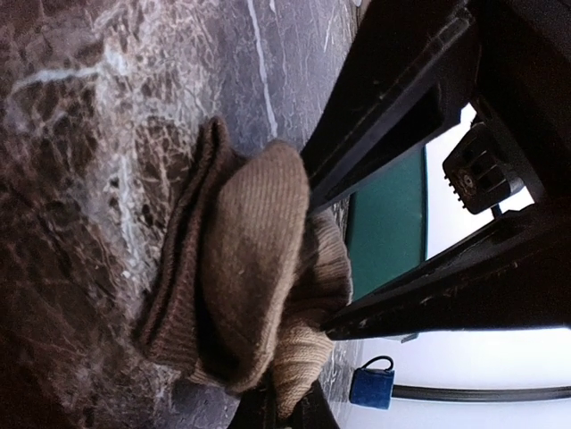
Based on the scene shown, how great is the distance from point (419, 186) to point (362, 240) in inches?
3.33

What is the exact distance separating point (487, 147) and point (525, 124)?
0.055m

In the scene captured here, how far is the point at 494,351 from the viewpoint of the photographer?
0.619 meters

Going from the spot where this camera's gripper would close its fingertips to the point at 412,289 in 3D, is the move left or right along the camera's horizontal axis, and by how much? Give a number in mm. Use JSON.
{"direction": "right", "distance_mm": 30}

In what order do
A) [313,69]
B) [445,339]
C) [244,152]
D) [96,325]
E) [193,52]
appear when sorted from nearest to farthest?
[96,325] → [193,52] → [244,152] → [313,69] → [445,339]

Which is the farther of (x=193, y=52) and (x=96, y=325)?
(x=193, y=52)

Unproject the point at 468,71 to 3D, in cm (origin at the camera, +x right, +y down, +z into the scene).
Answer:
(4.8, -3.5, 6.0)

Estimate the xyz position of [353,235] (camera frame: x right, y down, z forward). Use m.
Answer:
(0.079, 0.022, 0.306)

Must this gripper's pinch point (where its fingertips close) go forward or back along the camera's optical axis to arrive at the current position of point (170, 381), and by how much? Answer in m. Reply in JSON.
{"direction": "back", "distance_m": 0.020}

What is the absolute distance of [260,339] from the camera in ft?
0.213

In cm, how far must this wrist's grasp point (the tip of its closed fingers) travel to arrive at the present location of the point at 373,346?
77.2

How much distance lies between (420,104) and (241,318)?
0.264ft

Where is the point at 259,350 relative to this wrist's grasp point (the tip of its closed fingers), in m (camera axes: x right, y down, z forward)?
(-0.004, -0.021, -0.029)

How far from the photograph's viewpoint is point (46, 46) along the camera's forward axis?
0.123 feet

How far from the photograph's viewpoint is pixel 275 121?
132mm

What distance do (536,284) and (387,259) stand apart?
9.93 inches

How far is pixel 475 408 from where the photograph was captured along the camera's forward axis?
633 millimetres

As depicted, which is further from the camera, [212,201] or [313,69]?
[313,69]

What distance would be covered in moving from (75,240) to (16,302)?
0.016 m

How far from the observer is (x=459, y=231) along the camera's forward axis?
0.578m

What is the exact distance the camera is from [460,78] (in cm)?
6.1

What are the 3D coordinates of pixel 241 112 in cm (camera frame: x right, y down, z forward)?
(-1.2, -3.6, 10.4)

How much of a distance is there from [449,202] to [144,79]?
2.110 ft

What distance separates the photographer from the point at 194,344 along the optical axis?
0.075 meters

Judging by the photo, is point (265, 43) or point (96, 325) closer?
point (96, 325)

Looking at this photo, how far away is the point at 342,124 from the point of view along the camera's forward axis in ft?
0.205

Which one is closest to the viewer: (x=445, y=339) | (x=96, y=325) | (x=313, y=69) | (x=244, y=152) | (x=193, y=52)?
(x=96, y=325)
